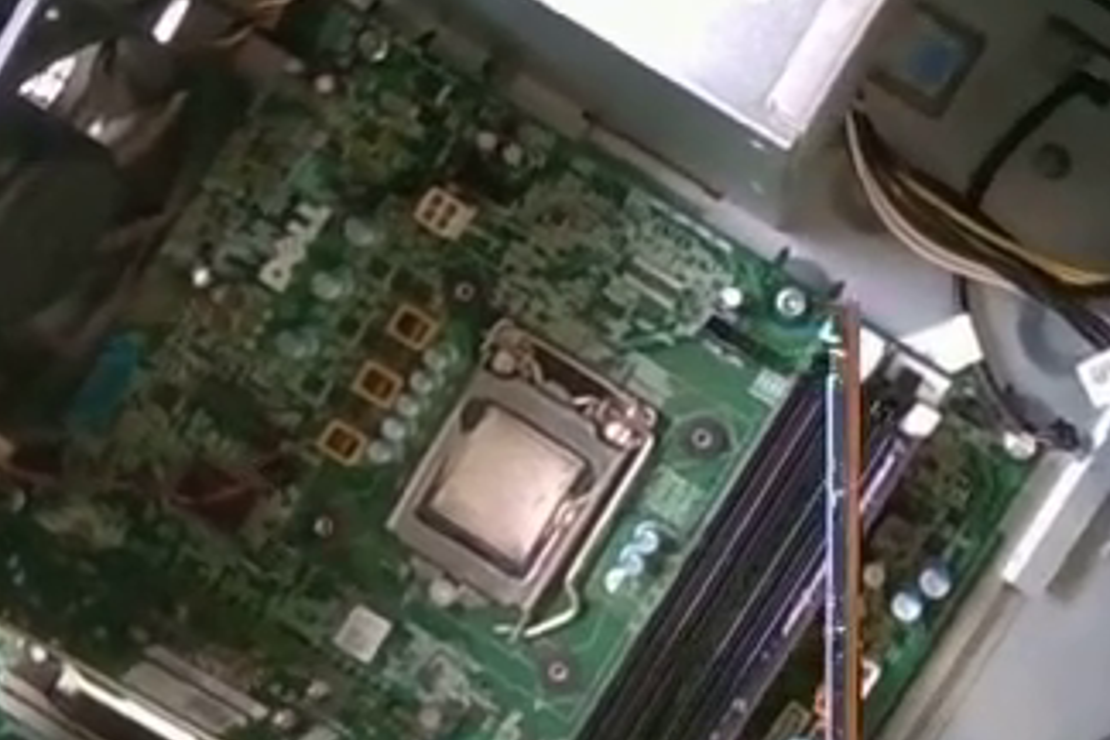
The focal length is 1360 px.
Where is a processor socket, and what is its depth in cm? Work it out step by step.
Pixel: (532, 464)
Endpoints: (464, 581), (582, 368)
Span in pixels = sqrt((582 - 464)^2 + (581 - 368)^2) = 244 px
Physical span: about 6.6 cm
Distance = focal length * physical span / span in pixels = 1360 * 6.6 / 244 = 36.8 cm
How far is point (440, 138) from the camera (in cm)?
36.6
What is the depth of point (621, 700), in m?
0.365
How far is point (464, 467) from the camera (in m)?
0.364
